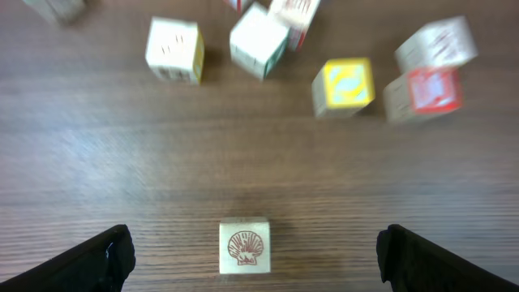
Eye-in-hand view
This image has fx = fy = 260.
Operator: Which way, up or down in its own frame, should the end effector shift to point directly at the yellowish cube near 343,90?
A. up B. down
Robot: A
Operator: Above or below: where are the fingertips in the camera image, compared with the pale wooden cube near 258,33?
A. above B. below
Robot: B
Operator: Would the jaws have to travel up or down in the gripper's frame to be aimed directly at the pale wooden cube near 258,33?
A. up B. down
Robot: A
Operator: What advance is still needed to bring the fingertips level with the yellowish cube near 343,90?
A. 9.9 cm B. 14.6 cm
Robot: A
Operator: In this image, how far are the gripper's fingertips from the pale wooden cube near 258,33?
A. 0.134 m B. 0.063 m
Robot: A
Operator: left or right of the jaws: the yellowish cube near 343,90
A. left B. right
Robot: B
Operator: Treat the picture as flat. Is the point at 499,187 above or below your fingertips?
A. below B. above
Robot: B
